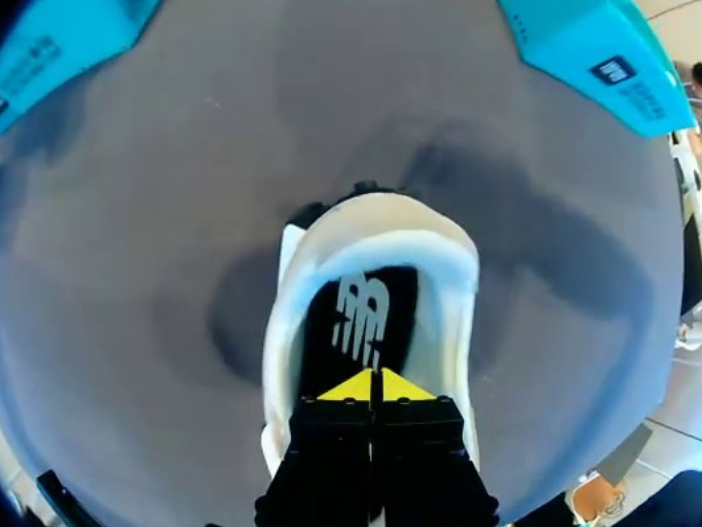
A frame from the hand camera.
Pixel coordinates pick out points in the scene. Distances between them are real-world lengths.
the point at (148, 175) to the point at (530, 171) dist: 319 mm
the point at (530, 171) distance from viewpoint: 206 mm
the point at (569, 433) camera range: 237 mm
foreground pick, the point at (451, 370) vs the point at (165, 307): the point at (451, 370)
proximity winner the point at (530, 377) vs the point at (234, 457): the point at (234, 457)
depth reading for the point at (148, 175): 160 mm
